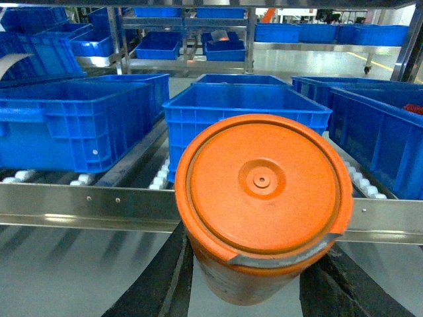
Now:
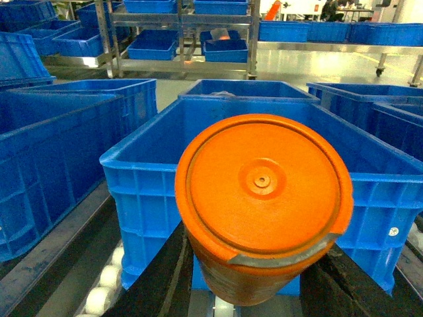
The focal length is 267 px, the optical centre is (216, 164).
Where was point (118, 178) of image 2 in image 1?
[171, 114]
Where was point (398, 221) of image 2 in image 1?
hidden
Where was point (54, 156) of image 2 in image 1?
[118, 116]
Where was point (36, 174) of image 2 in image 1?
[111, 125]
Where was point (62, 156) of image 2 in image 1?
[121, 117]
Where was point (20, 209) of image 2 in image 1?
[105, 143]
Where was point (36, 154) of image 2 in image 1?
[111, 113]
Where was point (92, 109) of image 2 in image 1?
[134, 90]
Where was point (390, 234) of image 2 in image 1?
hidden
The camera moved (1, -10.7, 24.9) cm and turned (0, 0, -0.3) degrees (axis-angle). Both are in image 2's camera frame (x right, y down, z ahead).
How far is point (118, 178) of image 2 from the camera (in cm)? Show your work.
Same point in image 1: (171, 114)
Lens distortion: small
Corrected for the turn = (171, 114) rotated by (0, 0, 0.3) degrees = (171, 114)
Parallax in y = 114 − 178 = -64 px
Pixels from centre = 114 − 164 = -50 px
Depth = (focal length × move down − pixels from centre × move ahead) ÷ parallax = (267 × (-10.7) − (-50) × 24.9) ÷ (-64) = (-2856.9 − (-1245)) ÷ (-64) = -1611.9 ÷ (-64) = 25.2 cm
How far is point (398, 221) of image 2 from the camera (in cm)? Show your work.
Same point in image 1: hidden, so can't triangulate
Estimated depth ≈ 26.1 cm
